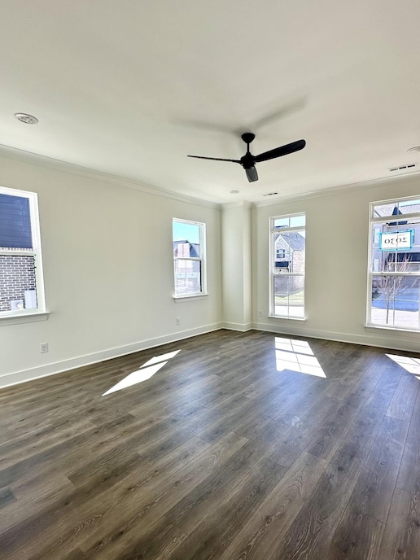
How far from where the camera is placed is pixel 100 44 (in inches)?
76.5

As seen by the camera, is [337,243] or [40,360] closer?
[40,360]

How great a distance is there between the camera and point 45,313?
380cm

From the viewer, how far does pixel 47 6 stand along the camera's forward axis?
5.56ft

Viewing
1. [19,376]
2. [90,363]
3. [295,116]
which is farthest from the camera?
[90,363]

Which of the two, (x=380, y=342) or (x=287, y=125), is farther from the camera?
(x=380, y=342)

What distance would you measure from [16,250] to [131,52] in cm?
273

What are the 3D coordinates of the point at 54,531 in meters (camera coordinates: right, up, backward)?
(-0.82, -1.35, -1.51)

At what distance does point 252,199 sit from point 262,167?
6.14 feet

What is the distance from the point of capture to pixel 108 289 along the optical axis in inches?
177

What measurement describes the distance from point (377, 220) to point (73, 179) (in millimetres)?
4744

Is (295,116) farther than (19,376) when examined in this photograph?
No

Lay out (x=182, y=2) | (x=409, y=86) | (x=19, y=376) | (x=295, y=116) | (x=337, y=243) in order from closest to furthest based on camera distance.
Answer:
(x=182, y=2) < (x=409, y=86) < (x=295, y=116) < (x=19, y=376) < (x=337, y=243)

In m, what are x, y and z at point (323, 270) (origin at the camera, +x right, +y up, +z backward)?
(2.15, 0.16, -5.30)

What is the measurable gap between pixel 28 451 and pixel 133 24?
3.02 m

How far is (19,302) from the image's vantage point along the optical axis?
372cm

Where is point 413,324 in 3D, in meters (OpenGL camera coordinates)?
(3.32, -0.73, -4.44)

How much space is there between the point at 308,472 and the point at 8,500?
190 cm

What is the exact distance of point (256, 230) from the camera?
20.4 feet

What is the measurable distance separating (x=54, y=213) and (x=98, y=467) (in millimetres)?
3156

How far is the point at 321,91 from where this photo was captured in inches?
92.3

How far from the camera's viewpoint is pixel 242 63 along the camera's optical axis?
208cm

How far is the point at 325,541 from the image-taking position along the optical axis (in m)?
1.35
